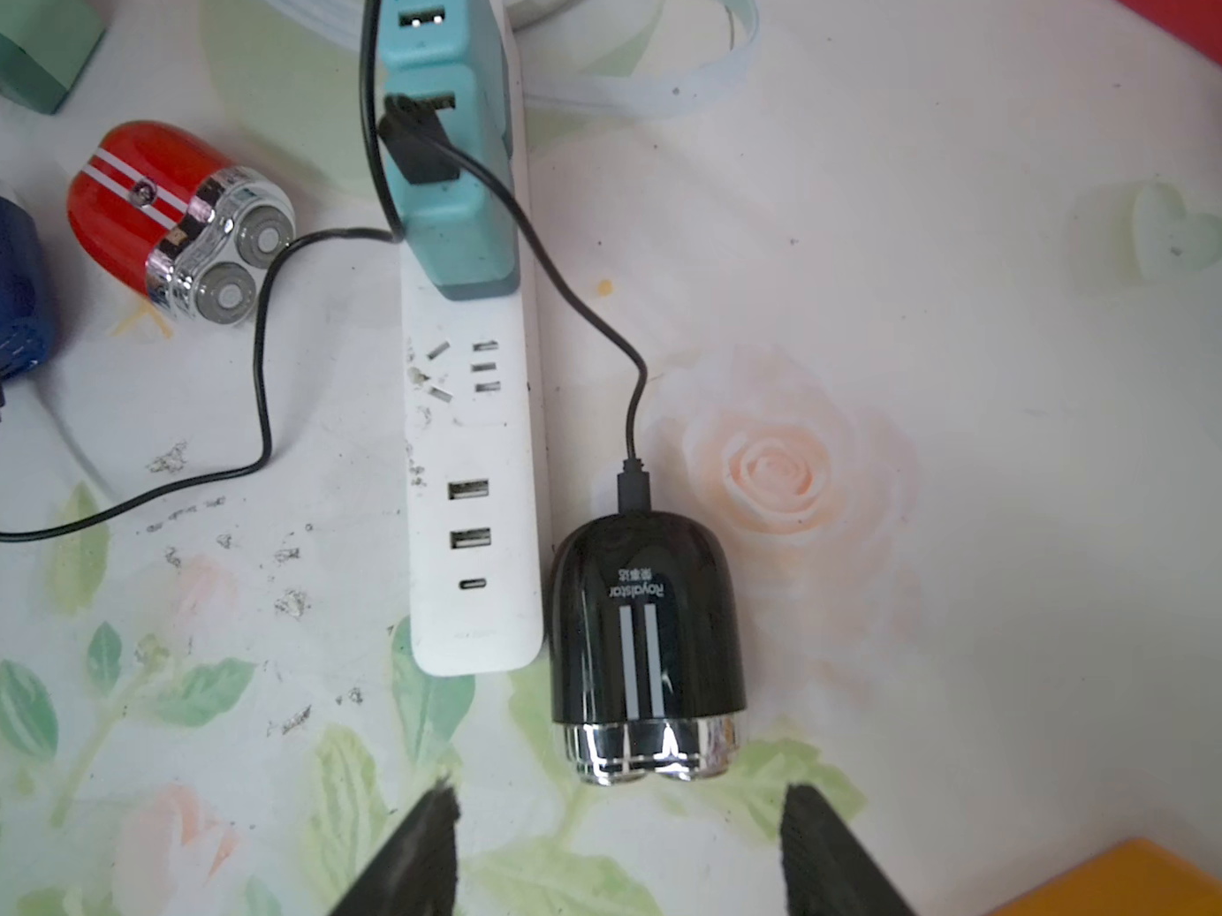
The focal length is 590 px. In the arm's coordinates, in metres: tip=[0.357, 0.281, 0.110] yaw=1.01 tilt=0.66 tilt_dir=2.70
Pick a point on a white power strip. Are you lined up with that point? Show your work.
White power strip: at (472, 344)
Going straight down, the gripper lands at: (644, 724)
Error right in the picture ≈ -0.056 m
Error up in the picture ≈ 0.104 m
Picture right, in the arm's axes = (cos(yaw), sin(yaw)) = (cos(1.01), sin(1.01)) = (0.532, 0.847)
Picture up, in the arm's axes = (-sin(yaw), cos(yaw)) = (-0.847, 0.532)
Move = error right × picture right + error up × picture up = -0.056 × (0.532, 0.847) + 0.104 × (-0.847, 0.532) = (-0.118, 0.008) m
Goal = tip + move = (0.357, 0.281) + (-0.118, 0.008) = (0.239, 0.289) m
Length of the move = √((-0.118)² + 0.008²) = 0.118 m
Lined up (within 0.02 m)? 0.118 ≥ 0.02, so no
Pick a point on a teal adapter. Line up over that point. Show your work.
Teal adapter: at (7, 24)
Going straight down, the gripper lands at: (644, 724)
Error right in the picture ≈ -0.245 m
Error up in the picture ≈ 0.231 m
Picture right, in the arm's axes = (cos(yaw), sin(yaw)) = (cos(1.01), sin(1.01)) = (0.532, 0.847)
Picture up, in the arm's axes = (-sin(yaw), cos(yaw)) = (-0.847, 0.532)
Move = error right × picture right + error up × picture up = -0.245 × (0.532, 0.847) + 0.231 × (-0.847, 0.532) = (-0.326, -0.085) m
Goal = tip + move = (0.357, 0.281) + (-0.326, -0.085) = (0.031, 0.196) m
Length of the move = √((-0.326)² + (-0.085)²) = 0.337 m
Lined up to begin with (within 0.02 m)? 0.337 ≥ 0.02, so no
